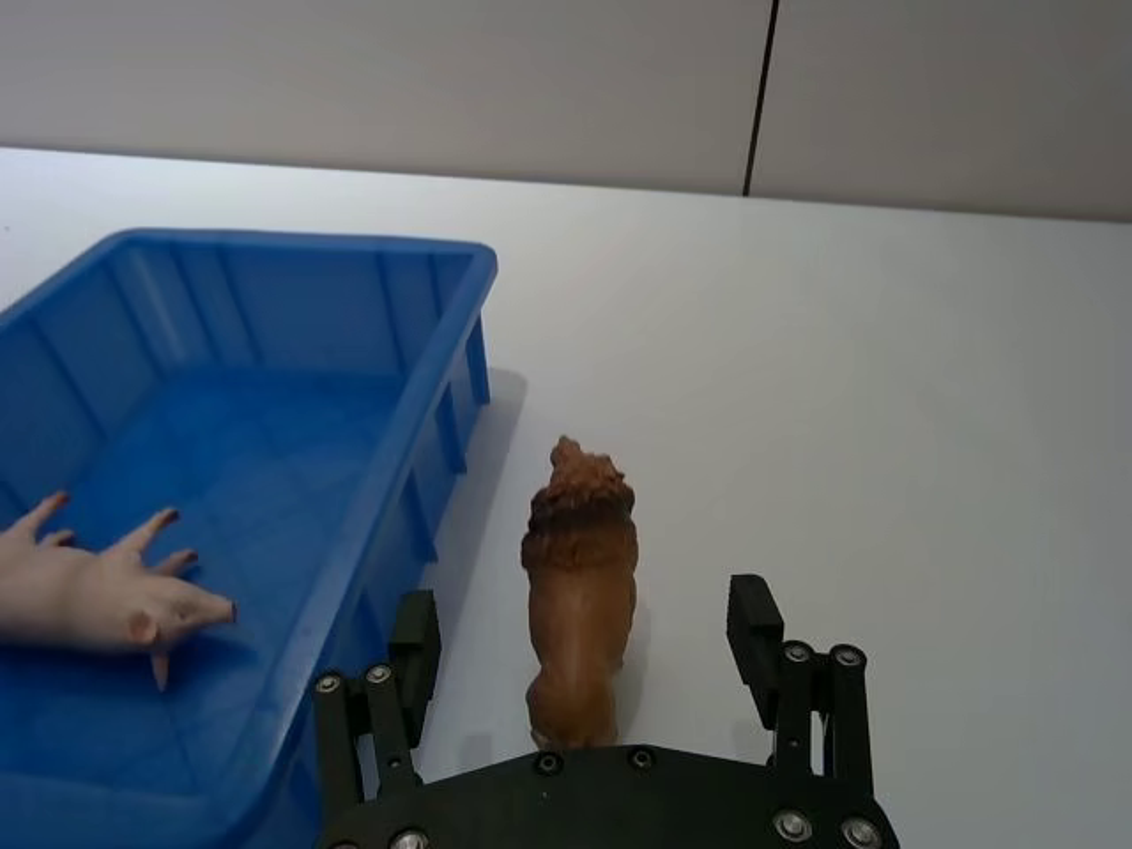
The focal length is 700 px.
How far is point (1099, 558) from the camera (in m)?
0.258
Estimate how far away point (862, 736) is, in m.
0.136
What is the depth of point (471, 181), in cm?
53.3
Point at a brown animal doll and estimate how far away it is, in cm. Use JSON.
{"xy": [579, 593], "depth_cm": 18.7}
